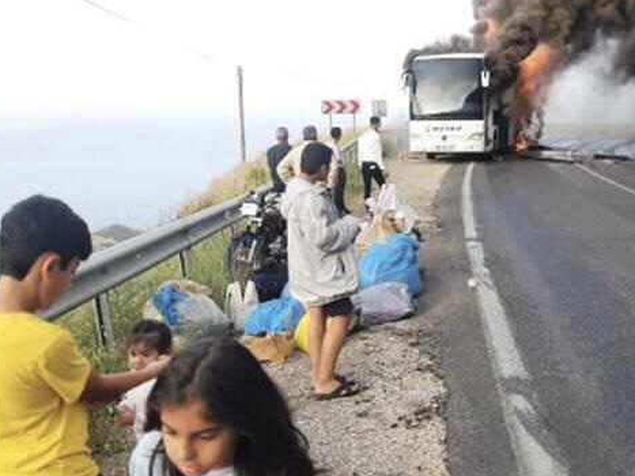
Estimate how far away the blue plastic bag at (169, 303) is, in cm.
611.7
